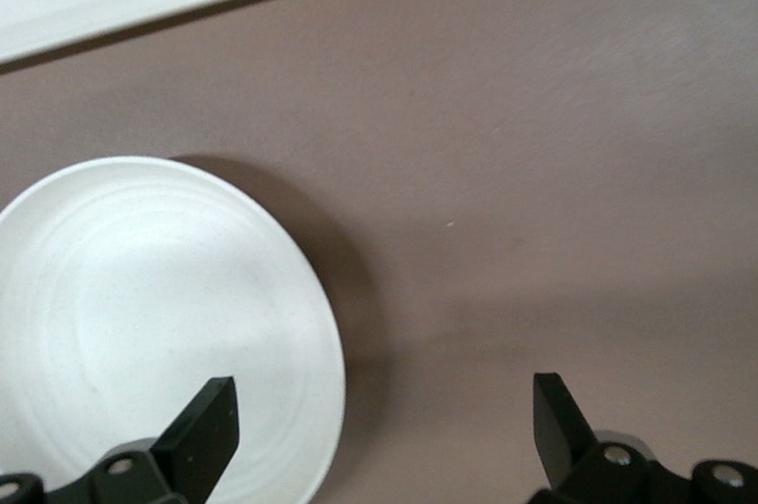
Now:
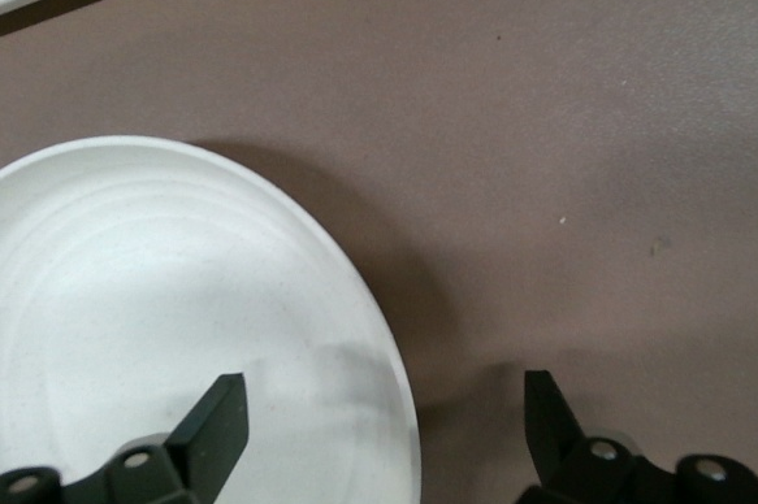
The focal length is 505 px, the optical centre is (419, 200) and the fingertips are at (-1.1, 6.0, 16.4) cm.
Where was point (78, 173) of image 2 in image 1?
[104, 179]
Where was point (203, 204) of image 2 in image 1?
[196, 203]
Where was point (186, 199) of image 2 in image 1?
[184, 199]
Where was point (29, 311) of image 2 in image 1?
[63, 276]
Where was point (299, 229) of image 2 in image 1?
[266, 226]
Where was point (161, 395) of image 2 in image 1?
[166, 338]
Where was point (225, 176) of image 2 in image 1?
[211, 186]
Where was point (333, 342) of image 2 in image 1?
[290, 304]
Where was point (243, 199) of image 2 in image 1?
[225, 202]
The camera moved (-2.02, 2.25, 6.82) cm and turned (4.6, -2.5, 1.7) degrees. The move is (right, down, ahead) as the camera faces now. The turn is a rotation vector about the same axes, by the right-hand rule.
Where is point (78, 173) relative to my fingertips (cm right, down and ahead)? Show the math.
In image 1: (104, 179)
Lens distortion: small
Without the rotation = (104, 179) rotated by (-4.6, 2.5, -1.7) degrees = (134, 228)
Parallax in x = 134 - 78 = 56 px
Pixels from centre = 134 - 419 = -285 px
Depth = (focal length * move right - pixels from centre * move ahead) / parallax = (505 * (-2.02) - (-285) * 6.82) / 56 = (-1020.1 - (-1943.7)) / 56 = 923.6 / 56 = 16.5 cm
Right of the camera = (x - centre x) * depth / focal length = (78 - 419) * 16.5 / 505 = -11.1 cm
Down from the camera = (y - centre y) * depth / focal length = (173 - 200) * 16.5 / 505 = -0.9 cm
From the fingertips = (right, down, depth) - fingertips = (-11.1, -0.9, 16.5) - (-1.1, 6.0, 16.4) = (-10.0, -6.9, 0.1) cm
Between the fingers? no
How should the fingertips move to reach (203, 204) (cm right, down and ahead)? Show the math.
In image 1: (196, 203)
Lens distortion: small
Without the rotation = (196, 203) rotated by (-4.6, 2.5, -1.7) degrees = (222, 249)
Parallax in y = 249 - 204 = 45 px
Pixels from centre = 249 - 200 = 49 px
Depth = (focal length * move down - pixels from centre * move ahead) / parallax = (505 * 2.25 - 49 * 6.82) / 45 = (1136.25 - 334.18) / 45 = 802.07 / 45 = 17.8 cm
Right of the camera = (x - centre x) * depth / focal length = (203 - 419) * 17.8 / 505 = -7.6 cm
Down from the camera = (y - centre y) * depth / focal length = (204 - 200) * 17.8 / 505 = 0.1 cm
From the fingertips = (right, down, depth) - fingertips = (-7.6, 0.1, 17.8) - (-1.1, 6.0, 16.4) = (-6.5, -5.9, 1.4) cm
Between the fingers? no
